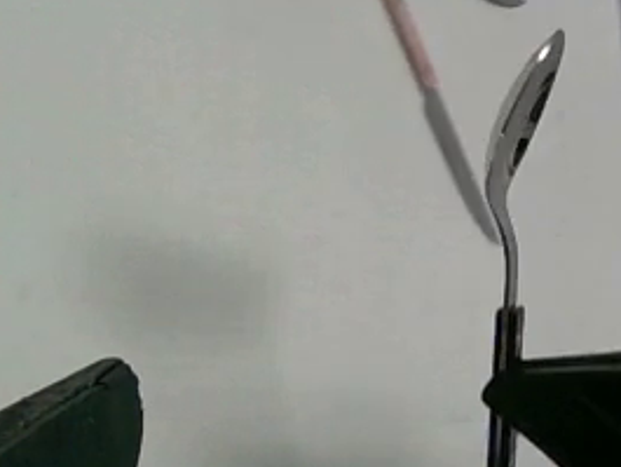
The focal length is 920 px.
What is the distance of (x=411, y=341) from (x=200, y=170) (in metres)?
0.174

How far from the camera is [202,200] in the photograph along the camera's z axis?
430mm

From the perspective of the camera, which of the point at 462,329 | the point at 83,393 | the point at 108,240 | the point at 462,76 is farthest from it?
the point at 462,76

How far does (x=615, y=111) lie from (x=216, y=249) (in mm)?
540

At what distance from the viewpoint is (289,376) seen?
0.453 meters

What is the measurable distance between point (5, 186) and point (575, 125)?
1.761 ft

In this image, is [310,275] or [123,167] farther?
[310,275]

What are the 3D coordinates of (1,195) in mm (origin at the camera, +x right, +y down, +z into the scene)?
(-113, -13, 356)

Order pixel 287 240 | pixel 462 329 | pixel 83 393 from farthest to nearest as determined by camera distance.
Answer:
pixel 462 329, pixel 287 240, pixel 83 393

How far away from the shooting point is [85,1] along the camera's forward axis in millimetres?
401

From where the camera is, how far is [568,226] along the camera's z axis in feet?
2.369

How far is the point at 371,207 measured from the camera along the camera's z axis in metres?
0.527

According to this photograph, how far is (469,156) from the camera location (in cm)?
62.2

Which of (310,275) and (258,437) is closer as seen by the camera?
(258,437)

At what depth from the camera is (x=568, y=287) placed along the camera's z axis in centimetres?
70.4

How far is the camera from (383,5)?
57.1cm

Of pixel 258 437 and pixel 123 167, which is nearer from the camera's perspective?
pixel 123 167

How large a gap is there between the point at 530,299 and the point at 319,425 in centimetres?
24.9

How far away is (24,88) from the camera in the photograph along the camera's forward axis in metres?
0.371

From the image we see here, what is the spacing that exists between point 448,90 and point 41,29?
306 mm

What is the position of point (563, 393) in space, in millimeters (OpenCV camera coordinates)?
(89, 56, 313)

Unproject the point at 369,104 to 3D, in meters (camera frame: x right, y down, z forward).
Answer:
(0.035, -0.075, 0.542)

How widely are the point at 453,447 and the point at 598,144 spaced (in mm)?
367
